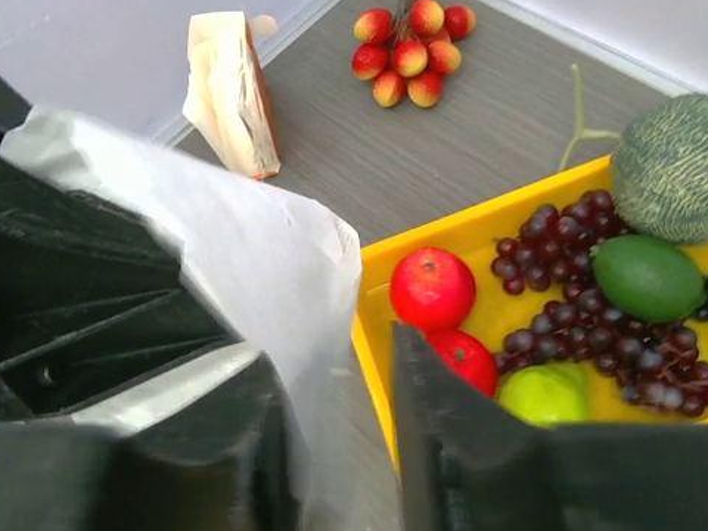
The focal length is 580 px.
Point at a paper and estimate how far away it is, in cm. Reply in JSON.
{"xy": [227, 105], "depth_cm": 57.9}
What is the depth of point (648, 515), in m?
0.031
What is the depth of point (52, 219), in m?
0.126
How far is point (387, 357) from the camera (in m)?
0.534
